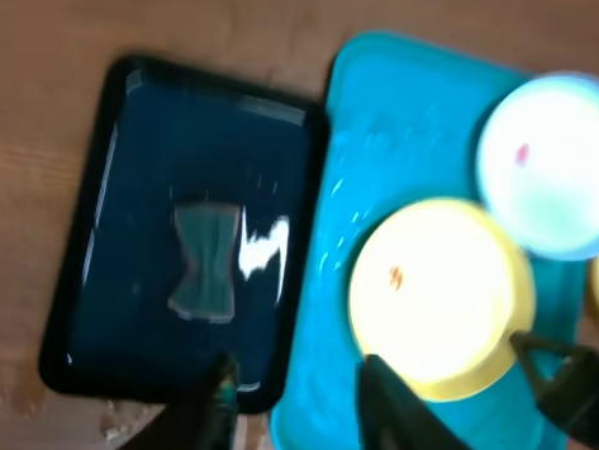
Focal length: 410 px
point (150, 180) depth from viewpoint: 35.0 cm
larger camera distance point (34, 231) or point (380, 242): point (380, 242)
point (395, 204) camera range: 40.0 cm
front-most of point (435, 211), point (37, 221): point (37, 221)
point (47, 48) observed depth: 34.2 cm
distance point (395, 204) to point (150, 180): 22.7 cm
